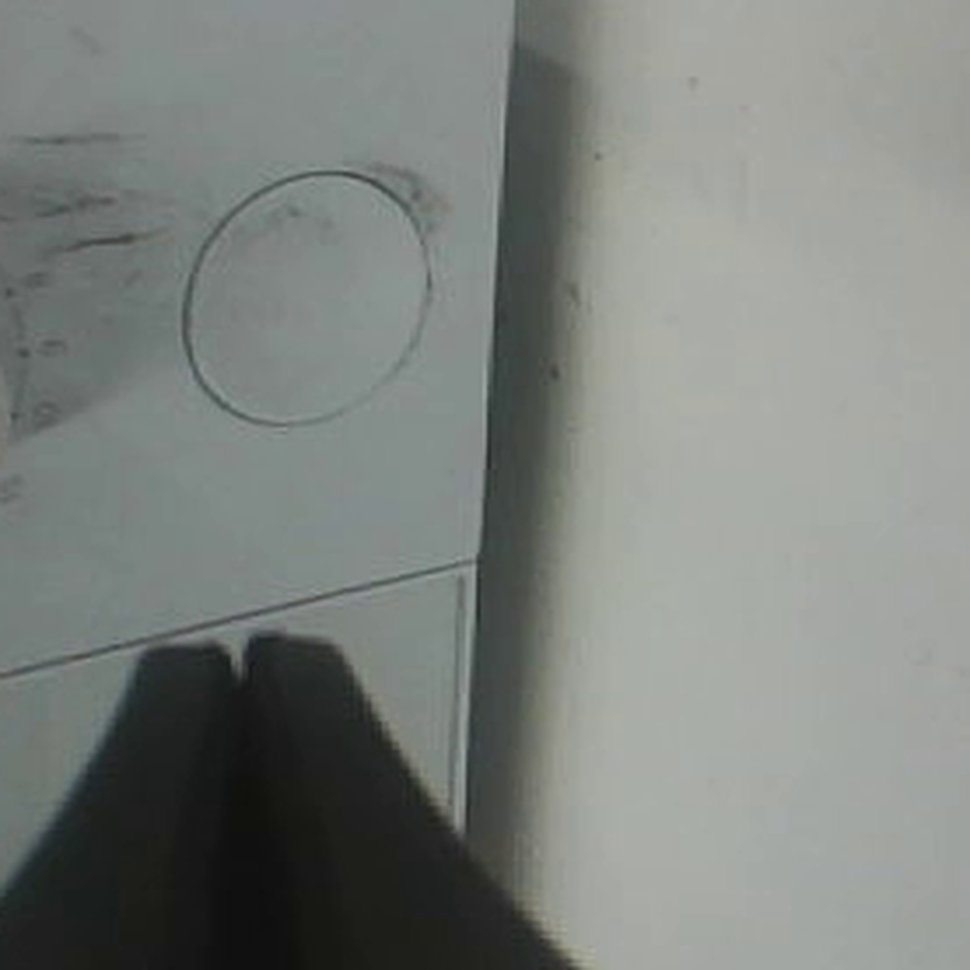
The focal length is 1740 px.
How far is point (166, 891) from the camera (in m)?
0.084
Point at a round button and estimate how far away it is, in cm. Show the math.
Position in the image: (306, 306)
Edges: (308, 176), (308, 421)
Span in pixels = 421 - 176 = 245 px
Physical span ≈ 3.4 cm
Distance from the camera = focal length * physical span / span in pixels = 1740 * 3.4 / 245 = 24.1 cm
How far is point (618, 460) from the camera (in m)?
0.252
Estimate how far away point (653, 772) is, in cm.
25.4
